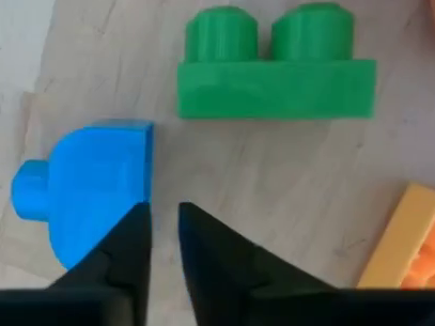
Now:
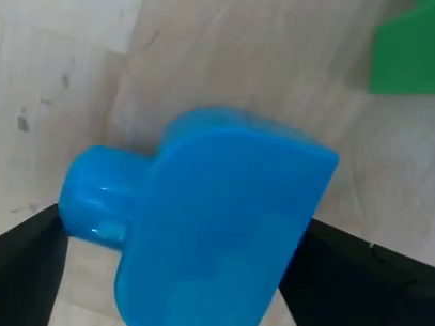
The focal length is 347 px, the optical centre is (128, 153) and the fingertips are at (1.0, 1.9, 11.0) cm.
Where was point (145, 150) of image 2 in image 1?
[50, 154]
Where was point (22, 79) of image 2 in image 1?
out of view
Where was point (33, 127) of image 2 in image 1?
out of view
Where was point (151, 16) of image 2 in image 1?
[47, 69]
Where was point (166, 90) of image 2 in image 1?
[60, 115]
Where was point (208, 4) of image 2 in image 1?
[82, 63]
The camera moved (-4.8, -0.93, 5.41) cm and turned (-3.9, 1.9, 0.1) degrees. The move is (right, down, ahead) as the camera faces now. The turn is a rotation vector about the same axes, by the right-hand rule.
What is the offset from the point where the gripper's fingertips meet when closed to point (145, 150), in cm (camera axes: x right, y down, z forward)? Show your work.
Same point in image 1: (50, 154)
Lens distortion: small
Without the rotation = (50, 154) rotated by (3.9, -1.9, -0.1) degrees = (38, 130)
Parallax in x = 38 - 145 = -107 px
Pixels from centre = 38 - 128 = -90 px
Depth = (focal length * move right - pixels from centre * move ahead) / parallax = (347 * (-4.8) - (-90) * 5.41) / (-107) = (-1665.6 - (-486.9)) / (-107) = -1178.7 / (-107) = 11.0 cm
Right of the camera = (x - centre x) * depth / focal length = (145 - 128) * 11.0 / 347 = 0.5 cm
Down from the camera = (y - centre y) * depth / focal length = (150 - 153) * 11.0 / 347 = -0.1 cm
Offset = (right, down, depth) - fingertips = (0.5, -0.1, 11.0) - (1.0, 1.9, 11.0) = (-0.5, -2.0, 0.0) cm
Between the fingers? no
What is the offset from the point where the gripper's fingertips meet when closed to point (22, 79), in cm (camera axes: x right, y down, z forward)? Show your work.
Same point in image 1: out of view, so can't triangulate
Estimated depth ≈ 10.7 cm
Right of the camera = (x - centre x) * depth / focal length = (22 - 128) * 10.7 / 347 = -3.3 cm
Down from the camera = (y - centre y) * depth / focal length = (79 - 153) * 10.7 / 347 = -2.3 cm
Offset = (right, down, depth) - fingertips = (-3.3, -2.3, 10.7) - (1.0, 1.9, 11.0) = (-4.3, -4.2, -0.3) cm
Between the fingers? no
